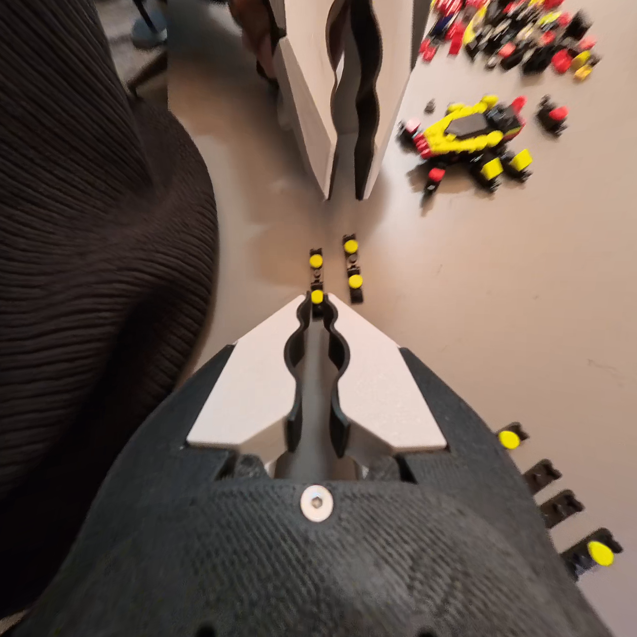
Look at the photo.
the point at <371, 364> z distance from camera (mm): 87
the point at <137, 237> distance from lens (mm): 142
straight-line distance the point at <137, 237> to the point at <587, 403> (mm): 252
